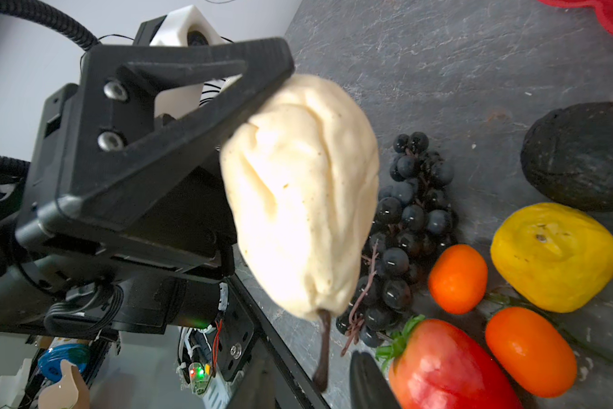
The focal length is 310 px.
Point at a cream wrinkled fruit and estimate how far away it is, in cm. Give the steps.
Pixel: (300, 165)
Opposite edges: (284, 83), (331, 313)
Size in the image = √((331 - 284)² + (313 - 83)²) = 235 px
True size ≈ 7.1 cm
Depth = focal length · true size / size in the image = 310 · 7.1 / 235 = 9.4 cm
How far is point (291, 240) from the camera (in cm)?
9.0
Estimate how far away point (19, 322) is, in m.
0.172
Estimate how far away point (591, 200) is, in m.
0.161
